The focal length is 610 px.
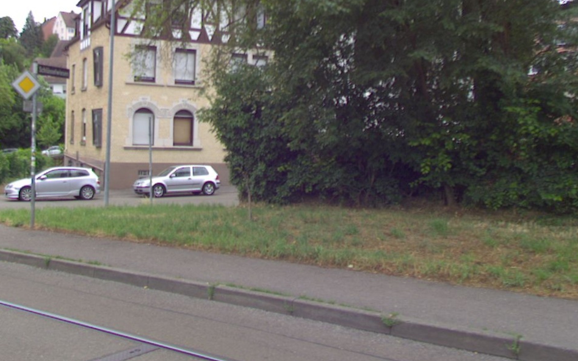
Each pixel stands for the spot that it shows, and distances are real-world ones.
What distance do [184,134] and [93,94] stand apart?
5731 millimetres

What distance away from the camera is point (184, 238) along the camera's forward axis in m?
9.61

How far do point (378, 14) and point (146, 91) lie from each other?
22.3 metres

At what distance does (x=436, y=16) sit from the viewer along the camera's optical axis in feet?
35.1

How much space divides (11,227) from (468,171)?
8.86 m

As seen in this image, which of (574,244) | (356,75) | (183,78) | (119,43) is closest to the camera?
(574,244)

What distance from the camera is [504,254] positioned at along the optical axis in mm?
7900

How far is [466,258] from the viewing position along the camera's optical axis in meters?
7.75

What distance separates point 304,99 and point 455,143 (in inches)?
121

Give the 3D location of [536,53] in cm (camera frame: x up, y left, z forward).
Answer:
(220, -431, 1151)

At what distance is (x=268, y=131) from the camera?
13156 mm

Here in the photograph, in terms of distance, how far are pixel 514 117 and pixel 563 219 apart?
1.83 meters

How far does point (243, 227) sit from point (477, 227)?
3481mm

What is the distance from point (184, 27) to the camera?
15.1 metres

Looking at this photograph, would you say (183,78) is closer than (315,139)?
No

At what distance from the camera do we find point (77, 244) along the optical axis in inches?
384

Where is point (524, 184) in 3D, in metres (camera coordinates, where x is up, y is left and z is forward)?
(-0.05, -4.02, 11.39)

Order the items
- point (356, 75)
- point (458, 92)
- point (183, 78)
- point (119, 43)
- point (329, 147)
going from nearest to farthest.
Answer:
1. point (356, 75)
2. point (458, 92)
3. point (329, 147)
4. point (119, 43)
5. point (183, 78)

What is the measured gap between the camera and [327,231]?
9.13 metres

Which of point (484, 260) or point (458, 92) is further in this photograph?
point (458, 92)

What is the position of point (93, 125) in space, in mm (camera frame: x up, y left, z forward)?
(2860, 10567, 31618)

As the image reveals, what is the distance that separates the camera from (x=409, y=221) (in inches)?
407

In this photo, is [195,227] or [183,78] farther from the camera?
[183,78]
